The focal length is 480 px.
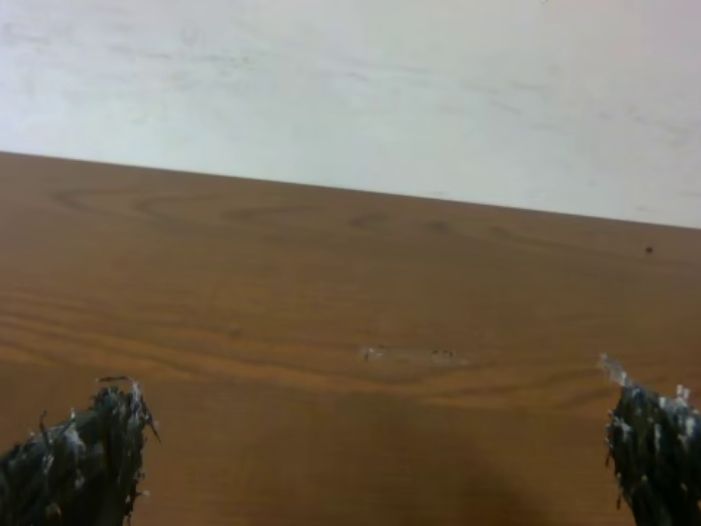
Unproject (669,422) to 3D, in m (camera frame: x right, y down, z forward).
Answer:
(0.053, 0.027, 0.077)

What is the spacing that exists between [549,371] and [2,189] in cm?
58.9

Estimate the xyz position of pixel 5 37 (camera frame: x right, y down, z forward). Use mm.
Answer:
(-395, -259, 549)

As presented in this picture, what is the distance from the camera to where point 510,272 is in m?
0.480

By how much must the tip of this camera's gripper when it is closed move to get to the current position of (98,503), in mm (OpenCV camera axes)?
(-47, 8, -10)

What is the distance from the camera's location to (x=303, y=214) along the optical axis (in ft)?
1.803

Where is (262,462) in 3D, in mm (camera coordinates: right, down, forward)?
(-51, 115, 275)

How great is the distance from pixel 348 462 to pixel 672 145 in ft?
1.840

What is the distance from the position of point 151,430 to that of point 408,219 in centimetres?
36.5

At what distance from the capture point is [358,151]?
0.594 m

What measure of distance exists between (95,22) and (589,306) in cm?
60.7

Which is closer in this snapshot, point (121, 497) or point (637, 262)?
point (121, 497)

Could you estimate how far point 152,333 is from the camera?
0.357 metres

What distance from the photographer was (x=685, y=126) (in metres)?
0.558

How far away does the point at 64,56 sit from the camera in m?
0.555

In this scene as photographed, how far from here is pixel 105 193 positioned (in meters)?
0.546

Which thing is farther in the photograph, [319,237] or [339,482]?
[319,237]

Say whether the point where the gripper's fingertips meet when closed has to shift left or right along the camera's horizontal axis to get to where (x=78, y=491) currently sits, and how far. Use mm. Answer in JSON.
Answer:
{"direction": "left", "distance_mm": 47}

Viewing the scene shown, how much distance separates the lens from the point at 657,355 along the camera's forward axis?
389mm

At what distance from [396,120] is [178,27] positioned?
0.879 ft

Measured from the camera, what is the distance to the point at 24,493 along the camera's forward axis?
0.066 m

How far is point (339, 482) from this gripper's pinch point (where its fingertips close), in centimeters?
19.5

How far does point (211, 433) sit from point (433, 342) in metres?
0.179

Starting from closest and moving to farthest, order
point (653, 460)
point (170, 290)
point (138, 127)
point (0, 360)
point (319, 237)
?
point (653, 460)
point (0, 360)
point (170, 290)
point (319, 237)
point (138, 127)

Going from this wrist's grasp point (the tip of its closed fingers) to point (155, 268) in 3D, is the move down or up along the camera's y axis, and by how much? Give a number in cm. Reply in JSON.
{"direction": "up", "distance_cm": 3.0}

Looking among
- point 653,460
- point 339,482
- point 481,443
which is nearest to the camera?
point 653,460

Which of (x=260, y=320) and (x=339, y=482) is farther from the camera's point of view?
(x=260, y=320)
